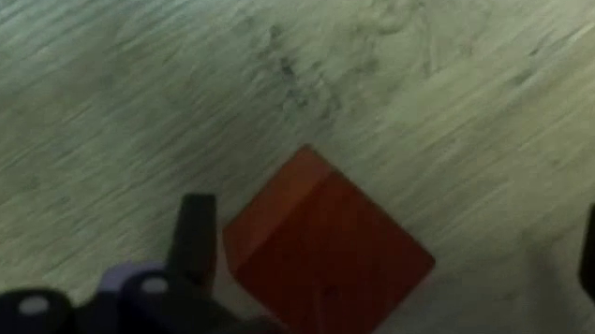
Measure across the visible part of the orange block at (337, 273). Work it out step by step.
True span: about 5.0 cm
Opposite edges: (255, 195), (384, 318)
Apparent span = sqrt((384 - 255)^2 + (318 - 195)^2) = 178 px
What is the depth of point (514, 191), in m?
0.217
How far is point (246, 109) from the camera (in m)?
0.202
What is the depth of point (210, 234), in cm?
14.0
